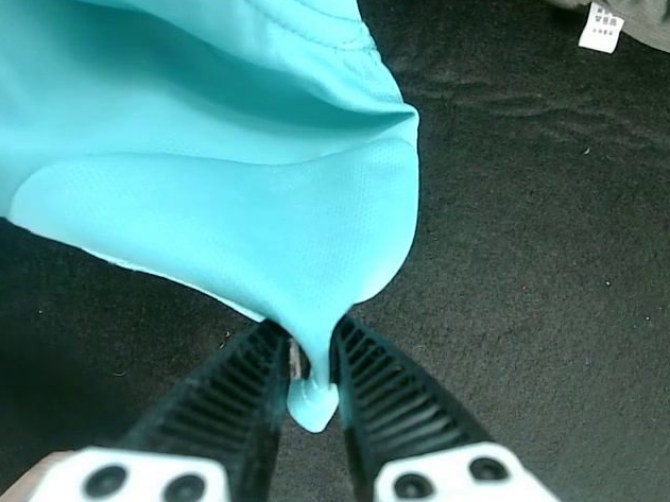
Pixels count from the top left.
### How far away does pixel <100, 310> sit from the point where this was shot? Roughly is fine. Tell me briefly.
Approximately 22 centimetres.

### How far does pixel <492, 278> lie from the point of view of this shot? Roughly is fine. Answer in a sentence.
It's 23 centimetres away.

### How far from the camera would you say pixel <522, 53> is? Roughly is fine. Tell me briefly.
Roughly 20 centimetres.

